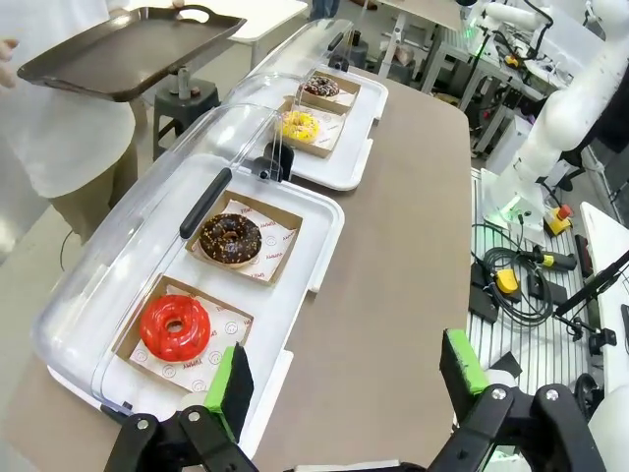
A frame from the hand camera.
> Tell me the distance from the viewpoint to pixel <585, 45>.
1487 millimetres
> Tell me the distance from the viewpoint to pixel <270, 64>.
587 millimetres
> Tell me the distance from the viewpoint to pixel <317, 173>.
660 millimetres
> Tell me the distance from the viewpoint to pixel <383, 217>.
646 millimetres
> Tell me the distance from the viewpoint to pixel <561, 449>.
68 millimetres
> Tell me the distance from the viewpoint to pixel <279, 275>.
519 millimetres
